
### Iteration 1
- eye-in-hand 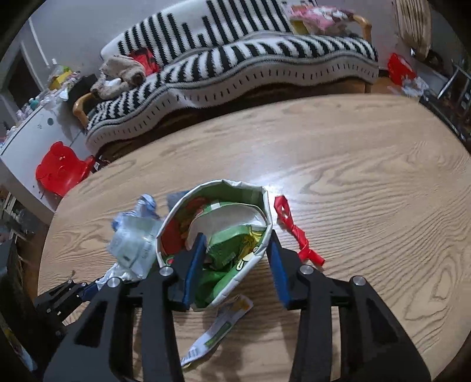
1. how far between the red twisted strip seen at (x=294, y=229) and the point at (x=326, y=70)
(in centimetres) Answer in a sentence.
I'd say 76.1 cm.

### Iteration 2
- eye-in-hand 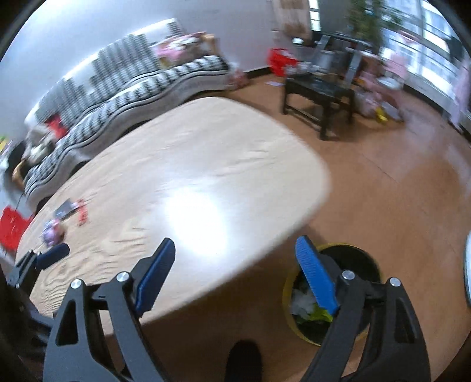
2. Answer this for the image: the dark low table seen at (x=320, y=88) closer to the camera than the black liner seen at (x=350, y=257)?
No
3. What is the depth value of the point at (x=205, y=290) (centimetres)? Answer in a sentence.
It's 18.3 cm away.

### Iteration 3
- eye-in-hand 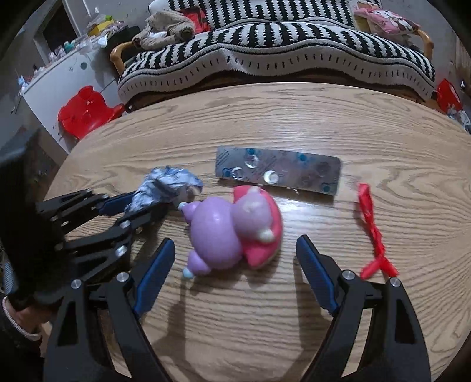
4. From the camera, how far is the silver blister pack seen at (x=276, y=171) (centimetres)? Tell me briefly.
Around 14.4 cm.
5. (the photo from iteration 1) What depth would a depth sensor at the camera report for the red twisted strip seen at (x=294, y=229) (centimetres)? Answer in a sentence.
It's 16.9 cm away.
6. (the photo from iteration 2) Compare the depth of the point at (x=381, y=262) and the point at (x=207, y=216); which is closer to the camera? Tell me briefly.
The point at (x=207, y=216), by the look of it.
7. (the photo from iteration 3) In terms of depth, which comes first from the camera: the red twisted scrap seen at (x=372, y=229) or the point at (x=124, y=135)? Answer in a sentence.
That's the red twisted scrap seen at (x=372, y=229).
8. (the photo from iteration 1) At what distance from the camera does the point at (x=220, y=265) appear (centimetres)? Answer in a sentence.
It's about 11.4 cm away.
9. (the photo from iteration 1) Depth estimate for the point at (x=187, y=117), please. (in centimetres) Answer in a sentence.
The camera is 70.8 cm from the point at (x=187, y=117).
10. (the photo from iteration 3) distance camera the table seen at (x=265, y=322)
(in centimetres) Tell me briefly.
Roughly 10.2 cm from the viewpoint.
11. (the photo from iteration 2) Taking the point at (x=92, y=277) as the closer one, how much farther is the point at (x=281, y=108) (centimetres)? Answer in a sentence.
That's about 101.9 cm.
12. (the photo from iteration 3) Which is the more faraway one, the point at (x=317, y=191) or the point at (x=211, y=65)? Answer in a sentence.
The point at (x=211, y=65) is the more distant one.
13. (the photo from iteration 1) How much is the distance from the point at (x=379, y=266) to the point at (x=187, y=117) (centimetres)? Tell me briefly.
78.8 cm or so.
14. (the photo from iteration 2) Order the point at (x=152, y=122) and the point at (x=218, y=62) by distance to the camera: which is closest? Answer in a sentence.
That would be the point at (x=152, y=122).
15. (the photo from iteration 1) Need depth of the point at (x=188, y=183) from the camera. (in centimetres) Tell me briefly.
24.9 cm.
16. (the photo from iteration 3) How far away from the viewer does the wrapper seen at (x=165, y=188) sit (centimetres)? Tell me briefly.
About 14.6 cm from the camera.
